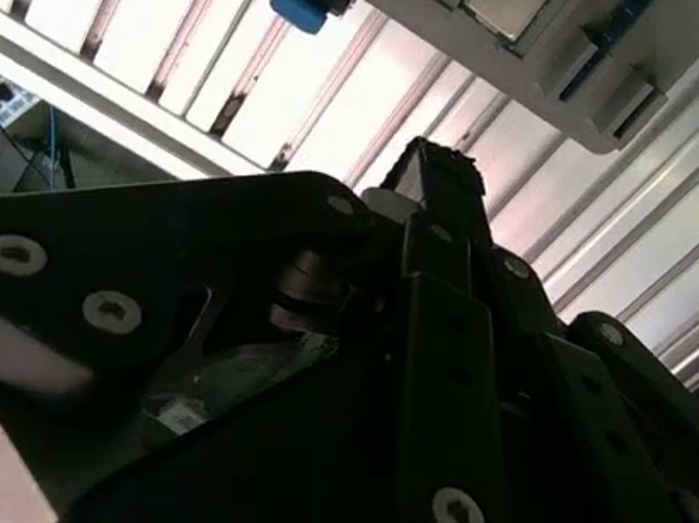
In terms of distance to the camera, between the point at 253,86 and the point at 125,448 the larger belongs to the point at 253,86.
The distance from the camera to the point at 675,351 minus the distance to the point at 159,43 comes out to 83 millimetres.
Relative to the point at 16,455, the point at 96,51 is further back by 311 millimetres.
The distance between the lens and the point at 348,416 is 80 millimetres.
